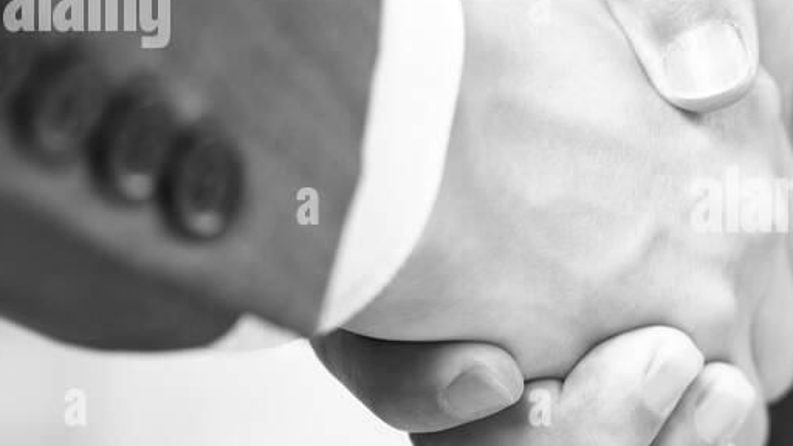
spatial distance the suit sleeve button @ (132, 144) to the white shirt cuff @ (391, 127): 5.4 centimeters
the white shirt cuff @ (391, 127) camera distance: 44.4 centimeters
the surface at (744, 85) z-depth: 50.3 centimeters
camera depth of the suit sleeve button @ (132, 144): 40.0 centimeters
range to the surface at (41, 293): 39.8 centimeters
Euclidean the surface at (41, 293)–the surface at (744, 85): 14.7 centimeters
d(the surface at (623, 168), the surface at (315, 171)): 9.0 centimeters
the surface at (315, 171) or the surface at (623, 168) nearer camera: The surface at (315, 171)
